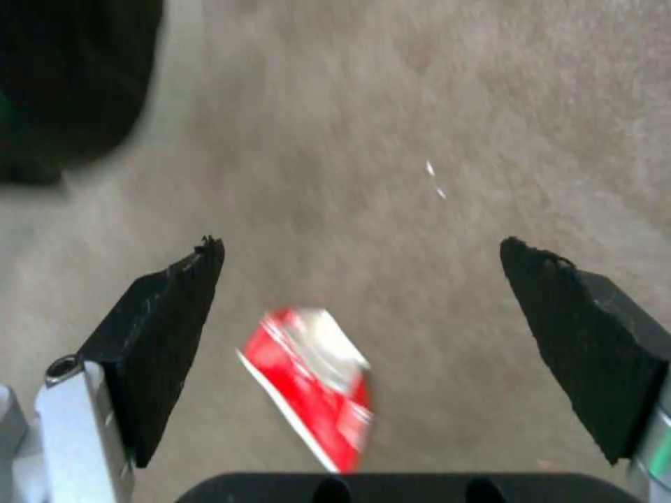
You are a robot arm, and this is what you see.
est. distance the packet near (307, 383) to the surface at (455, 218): 24.4 centimetres
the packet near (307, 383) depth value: 39.9 centimetres
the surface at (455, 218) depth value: 44.3 centimetres
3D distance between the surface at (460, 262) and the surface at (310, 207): 21.0 centimetres
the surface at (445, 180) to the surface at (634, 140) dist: 23.1 centimetres
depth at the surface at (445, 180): 46.2 centimetres
